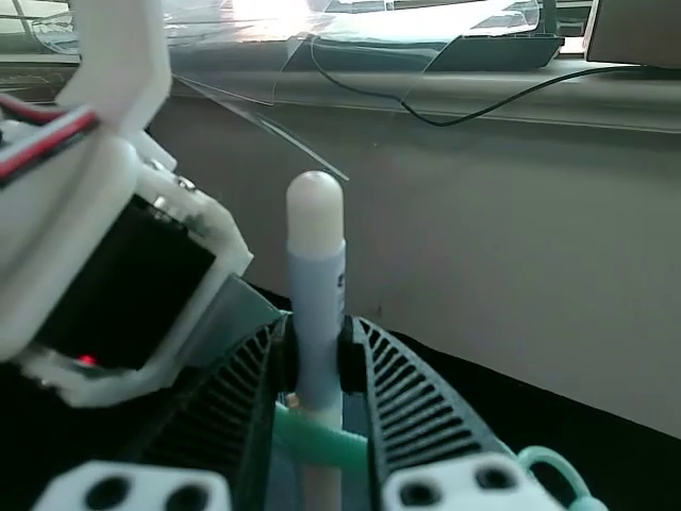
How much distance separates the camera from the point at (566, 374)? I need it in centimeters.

The point at (566, 374) sits about 43.0 centimeters away.

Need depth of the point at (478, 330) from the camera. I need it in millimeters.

It's 470 millimeters away.

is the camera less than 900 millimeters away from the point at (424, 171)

yes

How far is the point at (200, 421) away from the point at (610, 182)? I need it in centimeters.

Approximately 35.1 centimeters.

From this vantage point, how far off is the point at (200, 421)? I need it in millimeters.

Depth: 91 millimeters.

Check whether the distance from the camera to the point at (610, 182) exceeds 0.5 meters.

no

